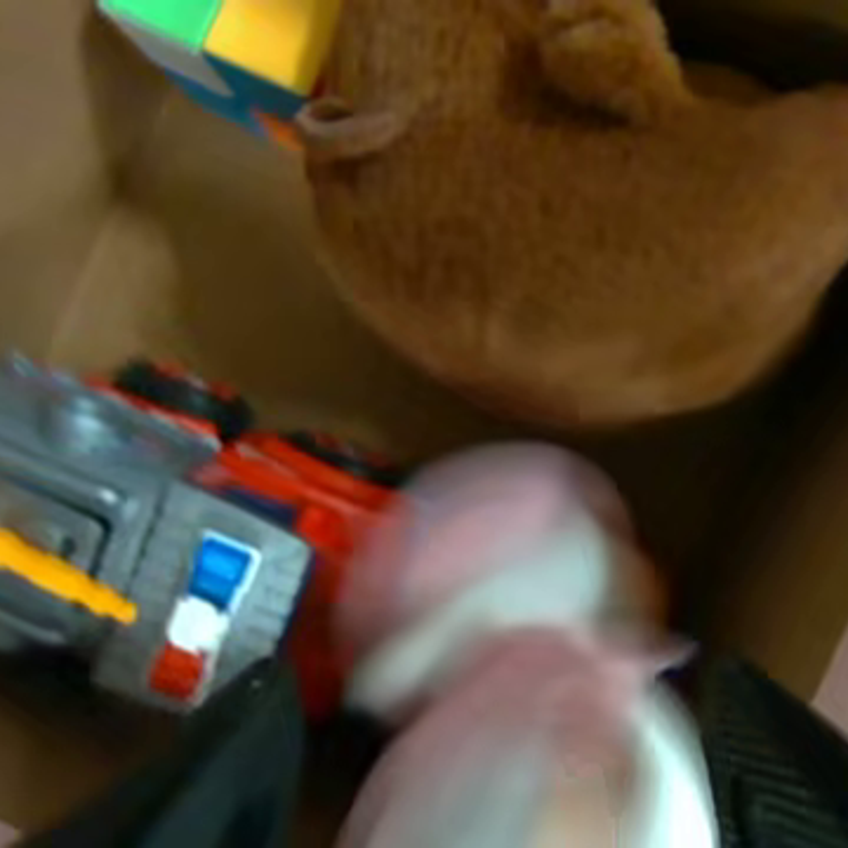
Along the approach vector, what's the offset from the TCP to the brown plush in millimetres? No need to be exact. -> 69 millimetres
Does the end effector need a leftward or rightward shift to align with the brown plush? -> right
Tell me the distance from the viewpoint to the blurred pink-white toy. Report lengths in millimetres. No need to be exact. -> 142 millimetres
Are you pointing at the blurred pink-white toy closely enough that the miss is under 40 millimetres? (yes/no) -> yes
